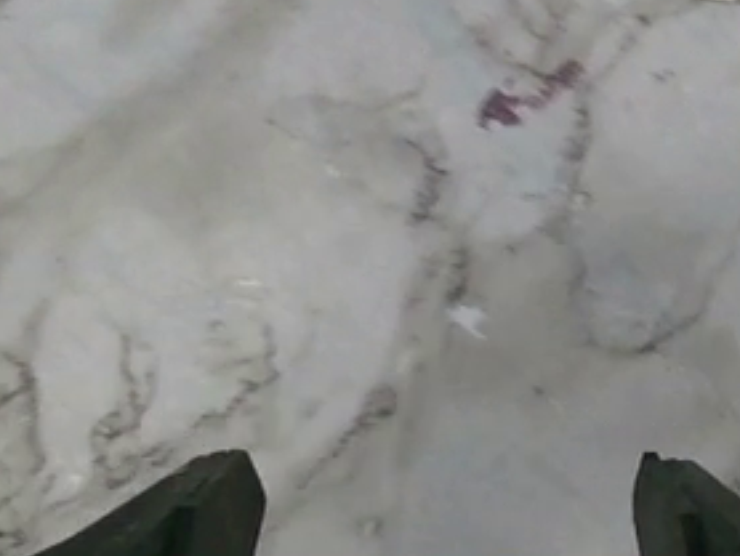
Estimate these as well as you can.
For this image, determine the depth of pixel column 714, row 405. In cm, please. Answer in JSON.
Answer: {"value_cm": 22.4}
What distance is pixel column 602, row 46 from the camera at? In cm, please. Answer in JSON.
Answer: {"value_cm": 22.7}
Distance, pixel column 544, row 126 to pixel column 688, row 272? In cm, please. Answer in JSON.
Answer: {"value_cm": 4.5}
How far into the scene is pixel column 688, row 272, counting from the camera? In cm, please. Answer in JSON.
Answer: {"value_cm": 22.5}
